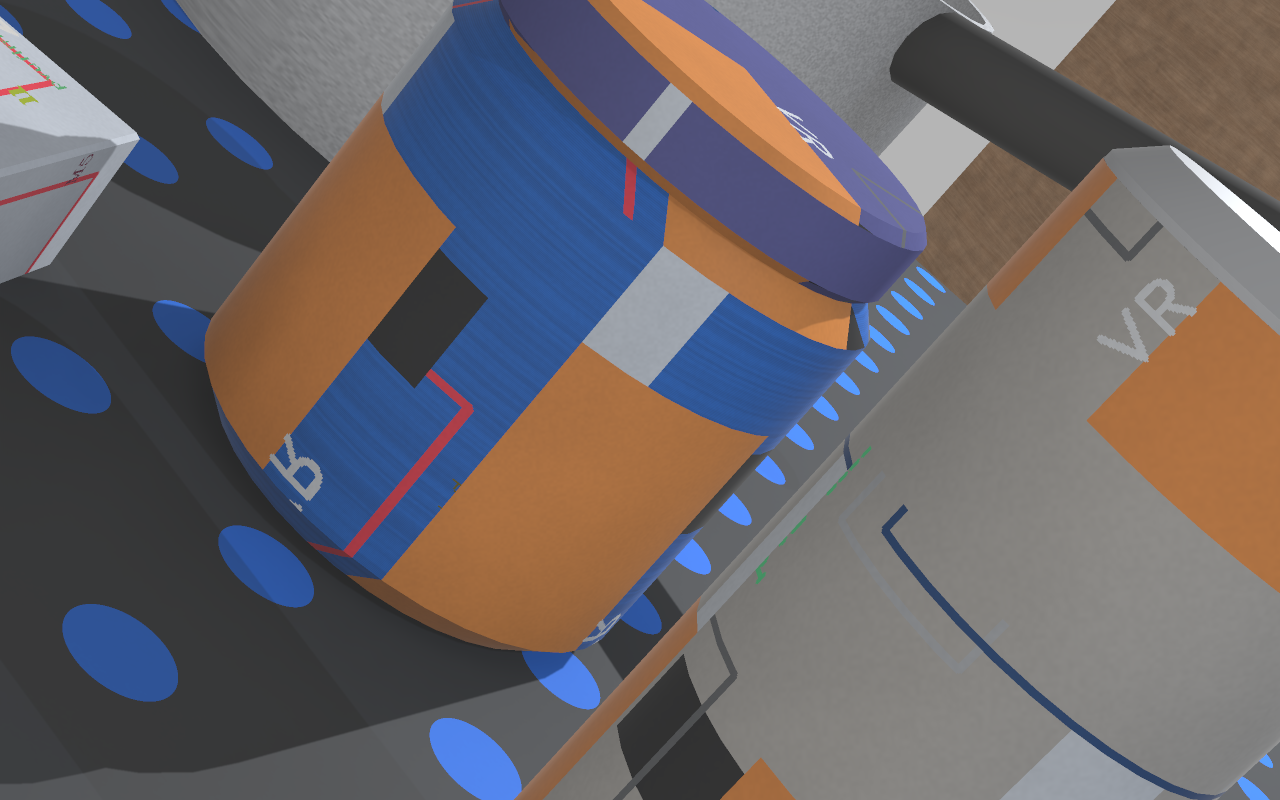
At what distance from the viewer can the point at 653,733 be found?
0.659 ft

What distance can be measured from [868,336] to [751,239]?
0.144ft

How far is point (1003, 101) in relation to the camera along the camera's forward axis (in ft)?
1.468

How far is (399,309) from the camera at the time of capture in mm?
290

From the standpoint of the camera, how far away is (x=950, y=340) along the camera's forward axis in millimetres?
195

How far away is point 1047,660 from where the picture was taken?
17.9cm

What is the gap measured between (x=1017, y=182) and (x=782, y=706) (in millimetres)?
5494

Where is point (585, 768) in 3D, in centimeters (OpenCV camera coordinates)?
(-0.6, 3.9, 20.8)

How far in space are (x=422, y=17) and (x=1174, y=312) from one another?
0.291 metres

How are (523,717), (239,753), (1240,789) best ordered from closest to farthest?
(239,753) → (523,717) → (1240,789)

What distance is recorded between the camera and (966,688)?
181 millimetres

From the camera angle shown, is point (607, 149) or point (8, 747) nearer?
point (8, 747)

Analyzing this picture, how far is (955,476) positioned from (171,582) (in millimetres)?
131

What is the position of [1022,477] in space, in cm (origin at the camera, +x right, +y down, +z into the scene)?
(3.5, 0.7, 17.9)

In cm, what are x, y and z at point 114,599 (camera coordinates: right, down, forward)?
(-7.0, 2.7, 25.9)

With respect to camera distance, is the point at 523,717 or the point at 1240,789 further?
the point at 1240,789

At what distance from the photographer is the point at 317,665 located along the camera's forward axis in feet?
0.919

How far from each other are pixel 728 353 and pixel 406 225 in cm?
5.2

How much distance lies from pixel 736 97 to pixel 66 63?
0.166 meters

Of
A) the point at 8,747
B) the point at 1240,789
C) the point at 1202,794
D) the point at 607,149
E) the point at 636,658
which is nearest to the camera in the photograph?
the point at 1202,794

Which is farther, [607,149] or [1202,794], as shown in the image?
[607,149]

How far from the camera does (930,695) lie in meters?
0.183

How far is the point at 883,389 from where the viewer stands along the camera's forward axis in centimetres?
64.2
